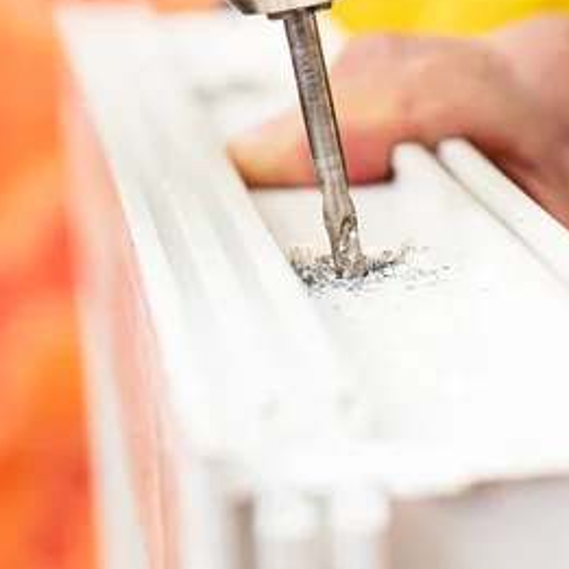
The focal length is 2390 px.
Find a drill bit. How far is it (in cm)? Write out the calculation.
Position in the image: (325, 142)
Opposite edges: (297, 11), (352, 275)
Size in pixels = sqrt((352 - 297)^2 + (275 - 11)^2) = 270 px
Actual size ≈ 4.2 cm
Distance from the camera = focal length * actual size / size in pixels = 2390 * 4.2 / 270 = 37.2 cm
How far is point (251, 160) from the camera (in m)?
0.414
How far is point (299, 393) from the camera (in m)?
0.303
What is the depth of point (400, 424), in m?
0.306
